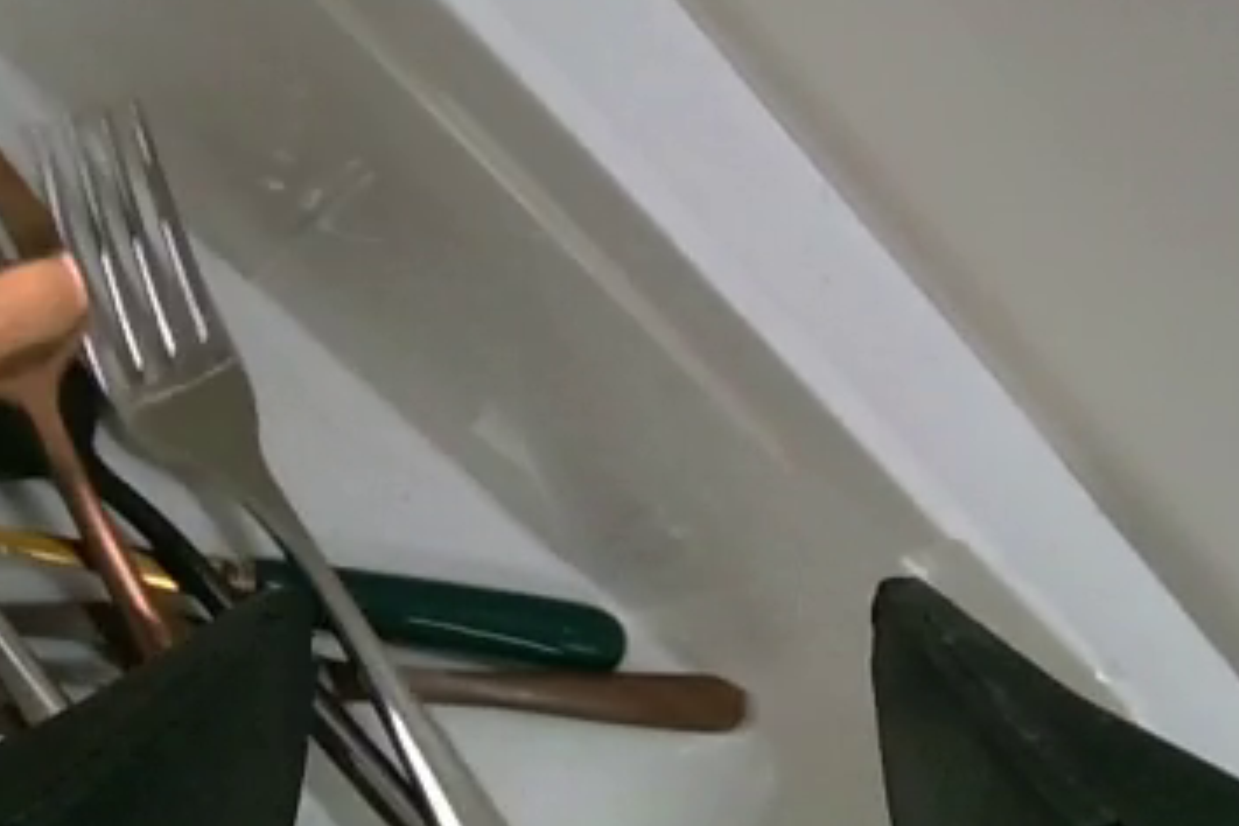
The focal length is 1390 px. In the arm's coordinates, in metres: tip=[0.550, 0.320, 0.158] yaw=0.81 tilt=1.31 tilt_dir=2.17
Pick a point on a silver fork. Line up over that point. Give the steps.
Silver fork: at (162, 355)
Spot straight below the gripper: (199, 749)
Gap right in the image ≈ -0.019 m
Gap up in the image ≈ 0.062 m
Image right, in the arm's axes = (cos(yaw), sin(yaw)) = (cos(0.81), sin(0.81)) = (0.689, 0.724)
Image up, in the arm's axes = (-sin(yaw), cos(yaw)) = (-0.724, 0.689)
Move = gap right × image right + gap up × image up = -0.019 × (0.689, 0.724) + 0.062 × (-0.724, 0.689) = (-0.058, 0.029) m
New position = tip + move = (0.550, 0.320) + (-0.058, 0.029) = (0.492, 0.349) m
Length of the move = √((-0.058)² + 0.029²) = 0.065 m
Lined up before the move (within 0.02 m)? 0.065 ≥ 0.02, so no
